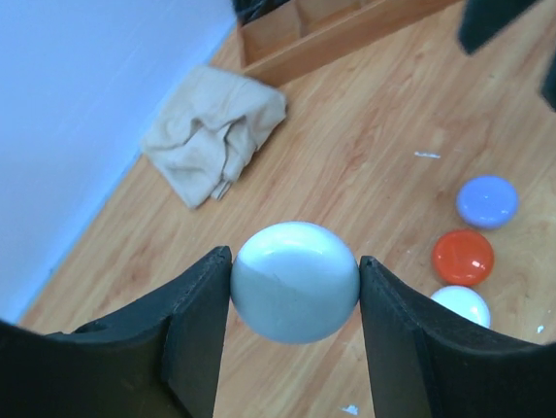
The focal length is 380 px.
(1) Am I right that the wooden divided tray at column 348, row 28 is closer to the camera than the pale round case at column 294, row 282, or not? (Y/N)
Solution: N
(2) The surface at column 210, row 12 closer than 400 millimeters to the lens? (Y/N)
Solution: N
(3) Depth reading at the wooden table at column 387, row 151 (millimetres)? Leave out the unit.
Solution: 406
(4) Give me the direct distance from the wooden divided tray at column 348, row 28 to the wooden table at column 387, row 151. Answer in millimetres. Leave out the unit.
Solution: 168
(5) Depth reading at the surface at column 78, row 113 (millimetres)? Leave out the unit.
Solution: 559
